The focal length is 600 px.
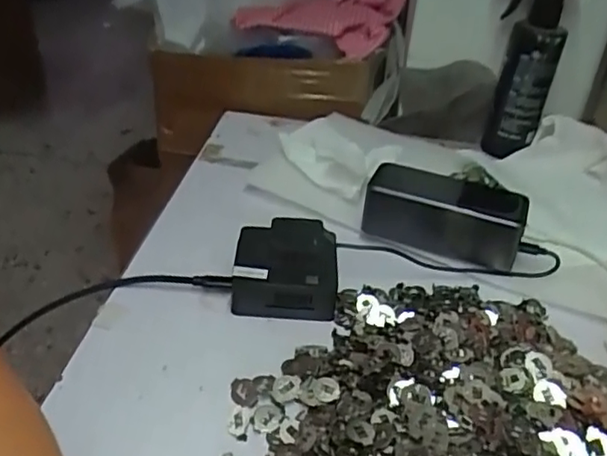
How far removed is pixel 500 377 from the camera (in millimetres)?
387

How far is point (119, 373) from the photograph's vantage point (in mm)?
389

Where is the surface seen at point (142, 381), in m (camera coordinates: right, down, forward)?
(-0.103, 0.098, 0.383)

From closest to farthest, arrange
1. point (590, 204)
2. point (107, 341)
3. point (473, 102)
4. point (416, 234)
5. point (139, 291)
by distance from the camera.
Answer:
point (107, 341) → point (139, 291) → point (416, 234) → point (590, 204) → point (473, 102)

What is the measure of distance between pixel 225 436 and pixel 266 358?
66 mm

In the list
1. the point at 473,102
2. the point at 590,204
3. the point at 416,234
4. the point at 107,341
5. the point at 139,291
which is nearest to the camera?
the point at 107,341

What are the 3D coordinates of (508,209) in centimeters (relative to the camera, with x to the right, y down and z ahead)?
(17.7, -1.6, 51.5)

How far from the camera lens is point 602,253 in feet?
1.698

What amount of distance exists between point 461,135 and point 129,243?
1.105 meters

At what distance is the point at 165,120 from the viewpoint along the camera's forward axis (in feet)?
2.580

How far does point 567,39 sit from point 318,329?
0.459 meters

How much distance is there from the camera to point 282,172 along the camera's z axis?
59.6 centimetres

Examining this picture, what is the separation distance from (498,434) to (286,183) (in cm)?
32.1

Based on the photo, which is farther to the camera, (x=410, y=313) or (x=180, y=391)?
(x=410, y=313)

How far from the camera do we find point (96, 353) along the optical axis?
403 mm

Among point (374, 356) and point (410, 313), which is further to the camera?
point (410, 313)

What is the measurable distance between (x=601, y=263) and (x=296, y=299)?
27.0 centimetres

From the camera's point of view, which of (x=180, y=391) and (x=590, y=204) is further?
(x=590, y=204)

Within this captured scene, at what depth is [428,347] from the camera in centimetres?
40.2

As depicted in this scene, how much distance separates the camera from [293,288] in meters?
0.427

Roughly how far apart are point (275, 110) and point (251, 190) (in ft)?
0.751

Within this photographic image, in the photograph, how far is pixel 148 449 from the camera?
34.5 centimetres

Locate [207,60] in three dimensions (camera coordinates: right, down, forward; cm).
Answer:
(-11.9, -20.9, 74.5)
